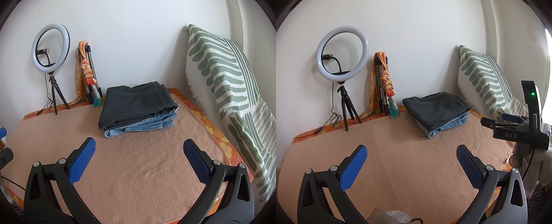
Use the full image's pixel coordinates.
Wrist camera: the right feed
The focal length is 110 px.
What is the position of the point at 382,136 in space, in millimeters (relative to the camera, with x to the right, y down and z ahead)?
(-116, 86, 401)

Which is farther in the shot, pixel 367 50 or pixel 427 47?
pixel 427 47

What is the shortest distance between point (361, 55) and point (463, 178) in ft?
2.074

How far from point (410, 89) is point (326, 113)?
0.499 m

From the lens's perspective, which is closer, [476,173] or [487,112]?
[476,173]

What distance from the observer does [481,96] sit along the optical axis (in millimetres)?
577

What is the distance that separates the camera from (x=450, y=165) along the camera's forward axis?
279 mm

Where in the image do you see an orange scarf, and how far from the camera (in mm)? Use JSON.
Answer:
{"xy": [388, 86], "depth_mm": 458}

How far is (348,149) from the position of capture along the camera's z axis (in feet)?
1.110

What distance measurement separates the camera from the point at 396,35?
43.8 cm

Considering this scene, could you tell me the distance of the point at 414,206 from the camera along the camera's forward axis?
0.588 feet

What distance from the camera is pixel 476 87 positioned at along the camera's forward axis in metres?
0.588

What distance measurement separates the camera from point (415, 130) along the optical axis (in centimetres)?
42.9

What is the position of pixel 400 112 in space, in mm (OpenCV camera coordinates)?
(-62, -10, 562)

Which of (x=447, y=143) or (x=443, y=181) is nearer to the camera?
(x=443, y=181)

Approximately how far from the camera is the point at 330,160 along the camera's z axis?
0.281m

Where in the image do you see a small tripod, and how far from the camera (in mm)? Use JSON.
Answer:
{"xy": [343, 93], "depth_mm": 391}

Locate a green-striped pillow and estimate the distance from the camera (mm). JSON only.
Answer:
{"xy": [483, 83], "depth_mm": 537}

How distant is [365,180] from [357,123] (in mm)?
312

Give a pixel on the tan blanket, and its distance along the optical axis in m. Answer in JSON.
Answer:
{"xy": [407, 164], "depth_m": 0.294}
